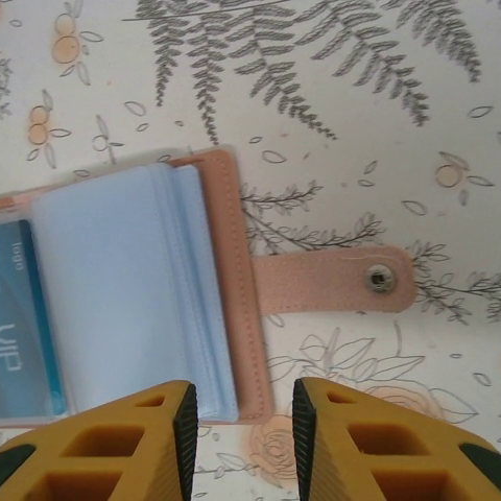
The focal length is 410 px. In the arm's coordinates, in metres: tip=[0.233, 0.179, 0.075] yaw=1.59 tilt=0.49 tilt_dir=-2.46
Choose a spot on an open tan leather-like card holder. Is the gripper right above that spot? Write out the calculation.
Open tan leather-like card holder: pixel (97, 291)
Where the gripper would land: (297, 329)
Offset right in the image ≈ -0.079 m
Offset up in the image ≈ 0.013 m
Image right, in the arm's axes = (cos(yaw), sin(yaw)) = (cos(1.59), sin(1.59)) = (-0.019, 1.000)
Image up, in the arm's axes = (-sin(yaw), cos(yaw)) = (-1.000, -0.019)
Move = offset right × image right + offset up × image up = -0.079 × (-0.019, 1.000) + 0.013 × (-1.000, -0.019) = (-0.011, -0.079) m
New position = tip + move = (0.233, 0.179) + (-0.011, -0.079) = (0.222, 0.100) m
Length of the move = √((-0.011)² + (-0.079)²) = 0.080 m
Lined up (within 0.02 m)? 0.080 ≥ 0.02, so no
